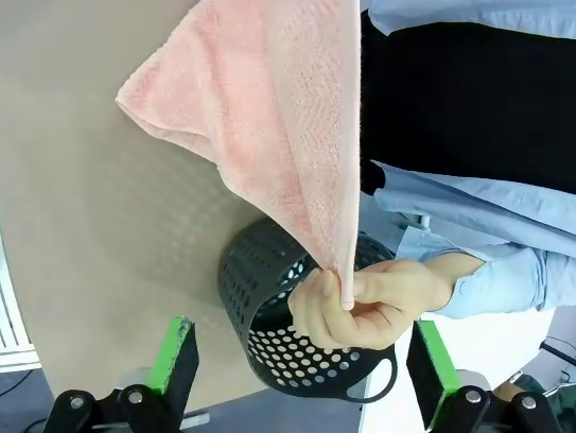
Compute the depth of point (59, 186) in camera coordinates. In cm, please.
46.5cm
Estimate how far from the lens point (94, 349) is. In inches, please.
21.2in
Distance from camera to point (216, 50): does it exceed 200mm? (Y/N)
Y
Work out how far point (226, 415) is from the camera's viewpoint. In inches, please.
54.6in
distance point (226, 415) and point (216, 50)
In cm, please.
137.8cm
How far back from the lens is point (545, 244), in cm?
43.2cm
